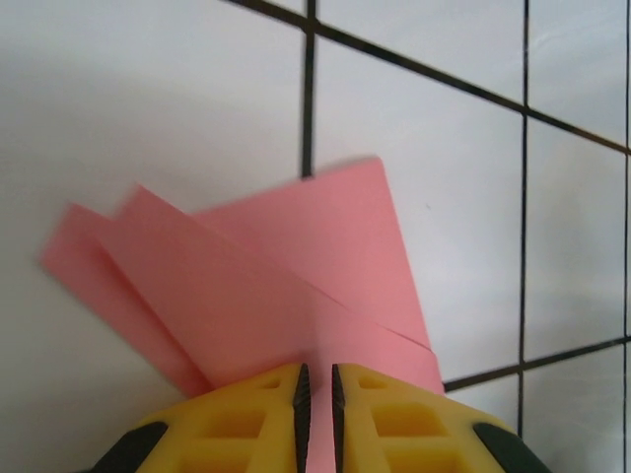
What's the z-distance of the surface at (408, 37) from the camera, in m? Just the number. 0.117
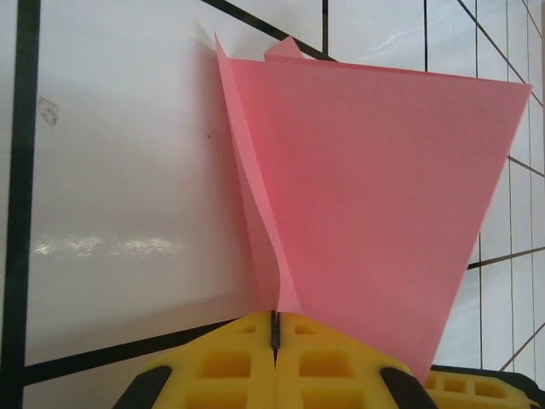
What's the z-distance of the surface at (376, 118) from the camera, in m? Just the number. 0.112
